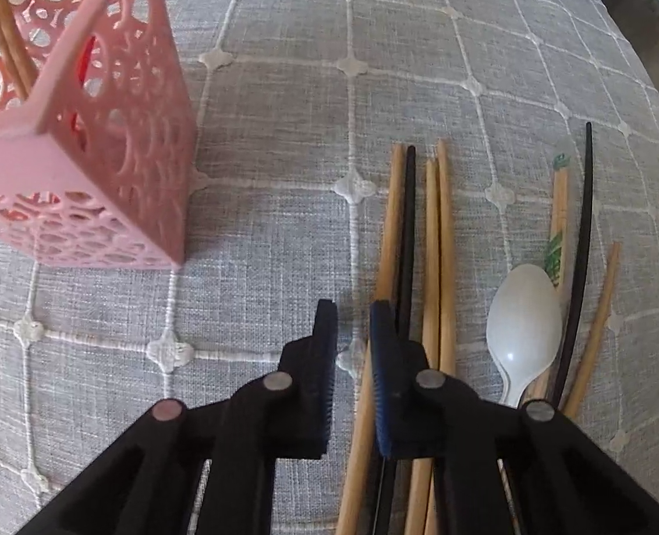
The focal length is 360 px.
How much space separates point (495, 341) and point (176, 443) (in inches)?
4.76

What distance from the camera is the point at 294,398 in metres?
0.080

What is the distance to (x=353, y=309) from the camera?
137 mm

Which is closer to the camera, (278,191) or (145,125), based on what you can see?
(145,125)

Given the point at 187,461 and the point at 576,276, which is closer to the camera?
the point at 187,461

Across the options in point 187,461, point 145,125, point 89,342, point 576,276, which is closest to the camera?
point 187,461

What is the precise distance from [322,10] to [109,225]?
17.5 cm

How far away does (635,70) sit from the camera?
21.6 cm

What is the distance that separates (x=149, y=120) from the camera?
0.090 meters

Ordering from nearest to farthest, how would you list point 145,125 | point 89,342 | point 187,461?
point 187,461, point 145,125, point 89,342

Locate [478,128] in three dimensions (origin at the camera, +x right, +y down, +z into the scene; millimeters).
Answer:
(78, -72, 167)

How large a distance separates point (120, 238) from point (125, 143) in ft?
0.100

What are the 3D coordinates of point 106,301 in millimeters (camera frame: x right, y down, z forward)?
(-90, 16, 125)

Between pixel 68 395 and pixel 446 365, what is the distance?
0.504ft

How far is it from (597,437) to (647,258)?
120 millimetres

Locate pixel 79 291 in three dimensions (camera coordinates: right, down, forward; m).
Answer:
(-0.104, 0.013, 0.123)

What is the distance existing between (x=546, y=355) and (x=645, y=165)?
195 mm

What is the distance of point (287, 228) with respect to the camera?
0.141 metres

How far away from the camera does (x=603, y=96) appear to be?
0.196 m

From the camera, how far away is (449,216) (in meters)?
0.147

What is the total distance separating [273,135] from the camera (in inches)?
5.88

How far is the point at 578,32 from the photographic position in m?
0.213

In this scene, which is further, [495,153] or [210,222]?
[495,153]
